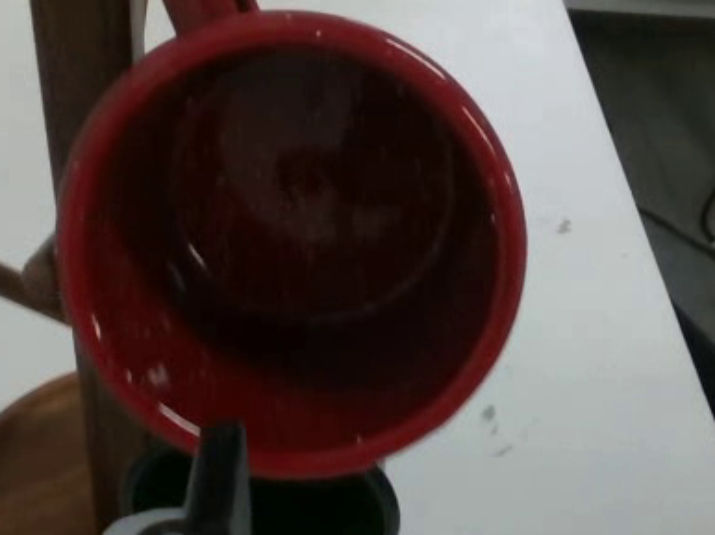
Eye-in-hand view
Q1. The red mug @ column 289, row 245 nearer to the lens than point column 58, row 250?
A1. No.

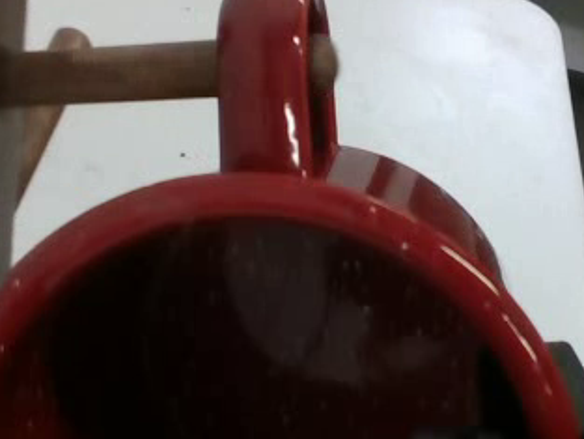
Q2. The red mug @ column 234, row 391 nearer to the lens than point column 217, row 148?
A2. Yes.

